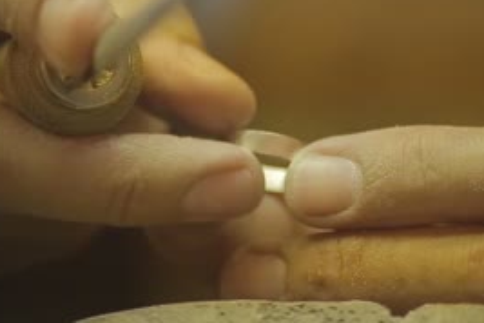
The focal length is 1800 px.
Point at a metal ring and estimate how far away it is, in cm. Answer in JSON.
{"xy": [274, 151], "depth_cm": 35.1}
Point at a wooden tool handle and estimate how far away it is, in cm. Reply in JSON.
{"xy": [62, 93], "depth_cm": 33.4}
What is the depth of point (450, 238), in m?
0.347
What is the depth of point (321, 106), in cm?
35.5
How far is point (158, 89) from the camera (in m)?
0.346
